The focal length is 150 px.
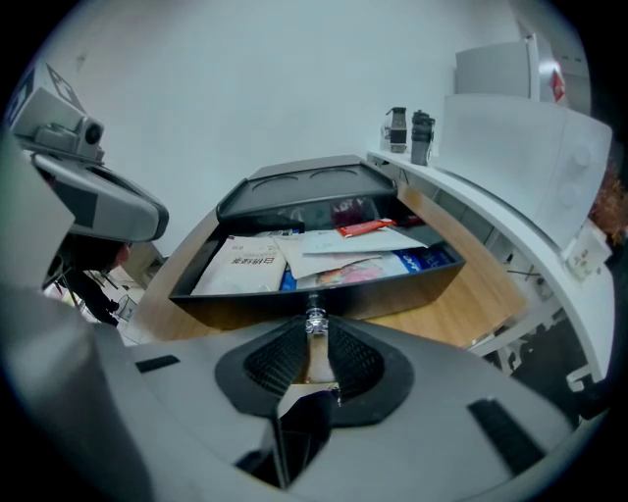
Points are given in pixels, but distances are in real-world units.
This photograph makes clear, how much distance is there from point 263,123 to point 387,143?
2.362 ft

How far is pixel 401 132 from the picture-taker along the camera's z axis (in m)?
0.59

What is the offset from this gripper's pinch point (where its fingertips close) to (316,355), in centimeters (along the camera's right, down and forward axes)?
(0.7, 4.3, 0.7)

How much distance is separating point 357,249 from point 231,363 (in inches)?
5.03

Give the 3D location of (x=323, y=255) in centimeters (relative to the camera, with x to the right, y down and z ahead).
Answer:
(0.7, 0.8, 13.8)

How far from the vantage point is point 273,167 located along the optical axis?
2.549 feet

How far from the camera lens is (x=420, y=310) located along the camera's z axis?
0.409 ft

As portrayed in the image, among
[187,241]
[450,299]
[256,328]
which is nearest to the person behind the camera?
[256,328]

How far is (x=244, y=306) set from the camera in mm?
108

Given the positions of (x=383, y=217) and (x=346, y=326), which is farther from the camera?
(x=383, y=217)

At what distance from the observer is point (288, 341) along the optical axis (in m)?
0.09

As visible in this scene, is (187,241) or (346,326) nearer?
(346,326)

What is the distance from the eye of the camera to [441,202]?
82.4 centimetres

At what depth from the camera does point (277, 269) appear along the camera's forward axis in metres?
0.14

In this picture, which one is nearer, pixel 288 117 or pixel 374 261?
pixel 374 261

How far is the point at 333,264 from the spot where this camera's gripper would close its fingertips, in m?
0.05

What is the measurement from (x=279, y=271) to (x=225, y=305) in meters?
0.06

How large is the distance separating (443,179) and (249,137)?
968mm

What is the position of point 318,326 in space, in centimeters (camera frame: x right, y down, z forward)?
(0.2, 6.0, 10.3)

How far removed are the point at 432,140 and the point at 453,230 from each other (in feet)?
1.40

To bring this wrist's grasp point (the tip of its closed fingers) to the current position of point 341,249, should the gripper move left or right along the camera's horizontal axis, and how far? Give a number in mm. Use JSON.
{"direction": "right", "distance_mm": 32}

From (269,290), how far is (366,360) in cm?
9.6

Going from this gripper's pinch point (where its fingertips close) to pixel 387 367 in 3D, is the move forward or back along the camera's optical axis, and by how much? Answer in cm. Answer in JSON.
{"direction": "back", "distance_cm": 5.5}

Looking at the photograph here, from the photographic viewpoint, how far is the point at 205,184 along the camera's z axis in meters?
0.88

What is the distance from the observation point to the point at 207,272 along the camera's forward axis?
0.14 meters

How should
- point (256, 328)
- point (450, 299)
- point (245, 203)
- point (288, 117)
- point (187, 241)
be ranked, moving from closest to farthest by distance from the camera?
point (256, 328) < point (450, 299) < point (245, 203) < point (187, 241) < point (288, 117)

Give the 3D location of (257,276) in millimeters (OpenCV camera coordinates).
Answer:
(-54, 28, 131)
